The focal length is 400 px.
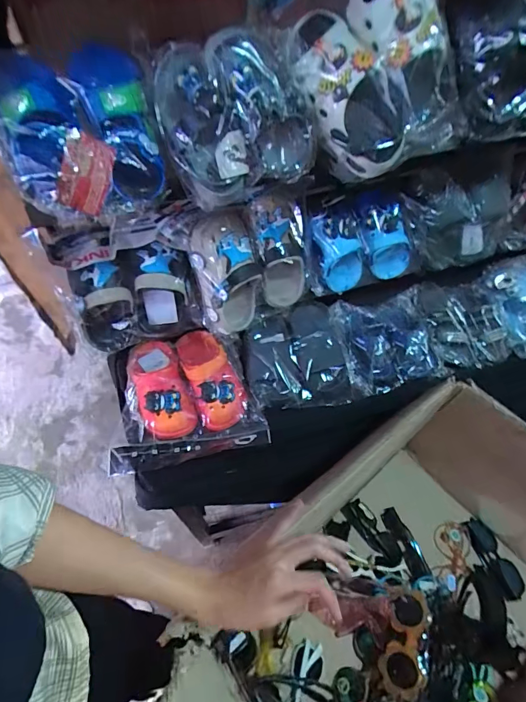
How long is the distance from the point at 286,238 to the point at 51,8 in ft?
1.19

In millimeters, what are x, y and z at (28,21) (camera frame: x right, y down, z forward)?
(-256, -360, 433)

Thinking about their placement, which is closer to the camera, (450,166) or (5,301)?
(450,166)

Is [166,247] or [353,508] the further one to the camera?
[353,508]

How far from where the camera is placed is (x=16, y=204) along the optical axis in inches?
42.87

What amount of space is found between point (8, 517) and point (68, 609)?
140mm

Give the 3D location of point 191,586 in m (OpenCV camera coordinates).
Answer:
(-0.067, 0.223, 0.375)

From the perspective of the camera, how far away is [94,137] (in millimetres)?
381

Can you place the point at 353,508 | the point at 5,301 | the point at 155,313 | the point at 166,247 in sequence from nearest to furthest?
the point at 166,247 < the point at 155,313 < the point at 353,508 < the point at 5,301

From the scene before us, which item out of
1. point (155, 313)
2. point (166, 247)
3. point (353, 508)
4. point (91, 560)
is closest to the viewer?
point (91, 560)

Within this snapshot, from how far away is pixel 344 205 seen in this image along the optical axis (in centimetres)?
60.2

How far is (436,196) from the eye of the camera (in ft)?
2.08

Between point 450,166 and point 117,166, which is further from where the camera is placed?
point 450,166

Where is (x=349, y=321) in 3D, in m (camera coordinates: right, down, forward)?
(0.156, -0.053, 0.714)

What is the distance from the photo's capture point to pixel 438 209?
0.64 metres

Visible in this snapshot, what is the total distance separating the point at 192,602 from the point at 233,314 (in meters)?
0.40

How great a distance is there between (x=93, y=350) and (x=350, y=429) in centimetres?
111.5

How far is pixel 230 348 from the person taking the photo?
0.69 m

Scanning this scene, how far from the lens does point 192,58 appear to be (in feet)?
1.23

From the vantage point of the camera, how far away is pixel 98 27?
40.1 cm

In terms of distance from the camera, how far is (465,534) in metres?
0.67

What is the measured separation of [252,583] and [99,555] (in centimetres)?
14.3

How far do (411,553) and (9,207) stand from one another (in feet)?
4.18
